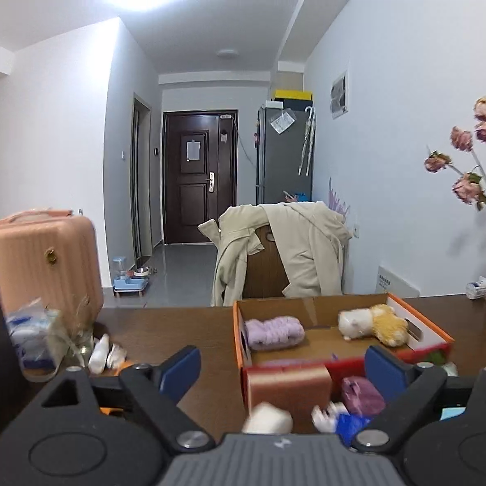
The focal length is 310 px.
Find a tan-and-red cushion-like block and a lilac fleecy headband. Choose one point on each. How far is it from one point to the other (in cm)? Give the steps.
Tan-and-red cushion-like block: pixel (290, 387), depth ≈ 34.4 cm
Lilac fleecy headband: pixel (275, 332), depth ≈ 52.8 cm
Offset across the image ≈ 3.8 cm
Depth offset = 52.8 - 34.4 = 18.4 cm
Straight-line distance = √(offset across the image² + depth offset²) = √(3.8² + 18.4²) = 18.8 cm
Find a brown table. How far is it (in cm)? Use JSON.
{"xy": [187, 325], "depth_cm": 61.9}
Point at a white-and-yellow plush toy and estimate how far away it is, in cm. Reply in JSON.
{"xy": [372, 323], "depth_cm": 56.6}
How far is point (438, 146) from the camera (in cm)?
106.6
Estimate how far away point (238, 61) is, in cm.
336.9
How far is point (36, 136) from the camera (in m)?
1.96
